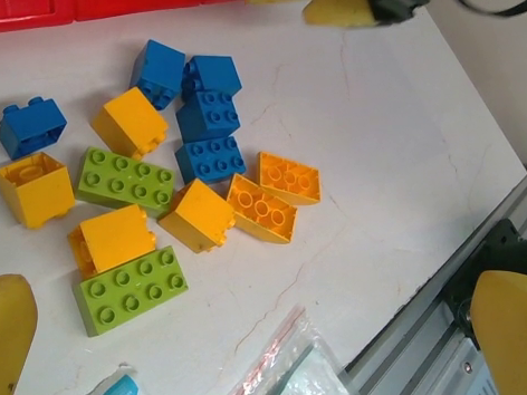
Prompt: Should the gripper head right in the camera's view if it wants to get sideways closer to the blue brick at (32, 127)?
Response: No.

Prompt: On a centred gripper, which side is a bumper pad against the yellow lego at (35, 184) least needed, right or left?
Response: Right.

Prompt: Tapping the green lego at (124, 292) on its left side as the camera sees it: will that move the green lego at (124, 292) away from the blue brick at (32, 127)?
Response: Yes.

Prompt: Suppose the green lego at (124, 292) got nudged directly toward the yellow lego at (35, 184). Would it move to the right or left in the image?
Response: Left.

